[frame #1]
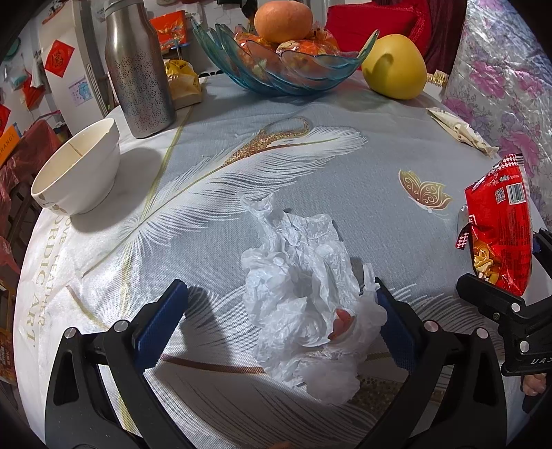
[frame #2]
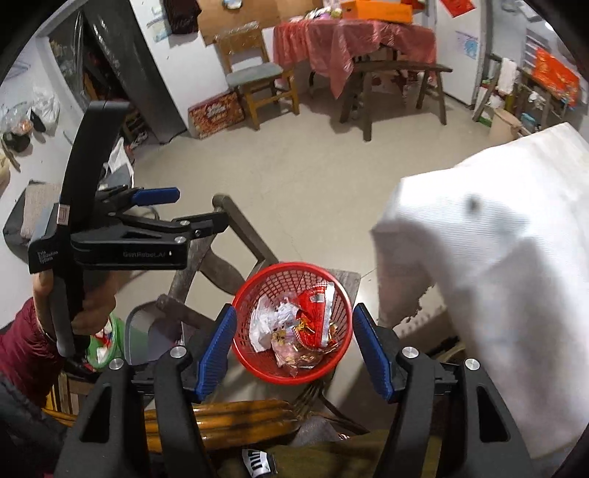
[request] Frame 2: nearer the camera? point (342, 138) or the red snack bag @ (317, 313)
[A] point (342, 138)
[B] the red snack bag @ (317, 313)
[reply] B
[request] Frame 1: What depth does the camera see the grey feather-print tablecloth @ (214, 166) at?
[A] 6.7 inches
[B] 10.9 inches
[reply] A
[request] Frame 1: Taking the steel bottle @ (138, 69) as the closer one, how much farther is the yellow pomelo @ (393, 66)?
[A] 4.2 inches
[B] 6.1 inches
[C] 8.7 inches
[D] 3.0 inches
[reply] D
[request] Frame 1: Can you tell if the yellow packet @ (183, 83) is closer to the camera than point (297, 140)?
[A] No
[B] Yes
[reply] A
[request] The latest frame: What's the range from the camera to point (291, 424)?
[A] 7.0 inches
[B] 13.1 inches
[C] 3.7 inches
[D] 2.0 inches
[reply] A
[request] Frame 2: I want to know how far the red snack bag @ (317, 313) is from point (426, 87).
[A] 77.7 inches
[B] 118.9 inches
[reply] A
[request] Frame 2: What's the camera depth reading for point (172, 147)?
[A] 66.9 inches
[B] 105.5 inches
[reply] A
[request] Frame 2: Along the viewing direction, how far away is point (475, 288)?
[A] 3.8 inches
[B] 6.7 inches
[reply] A
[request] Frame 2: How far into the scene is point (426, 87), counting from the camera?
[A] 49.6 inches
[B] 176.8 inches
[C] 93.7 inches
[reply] A
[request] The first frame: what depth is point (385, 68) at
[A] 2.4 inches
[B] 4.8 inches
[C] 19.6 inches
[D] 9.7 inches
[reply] D
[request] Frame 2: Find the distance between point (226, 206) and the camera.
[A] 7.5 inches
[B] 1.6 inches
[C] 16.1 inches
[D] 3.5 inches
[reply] C
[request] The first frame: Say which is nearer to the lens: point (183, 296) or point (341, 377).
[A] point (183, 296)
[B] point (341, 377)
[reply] B
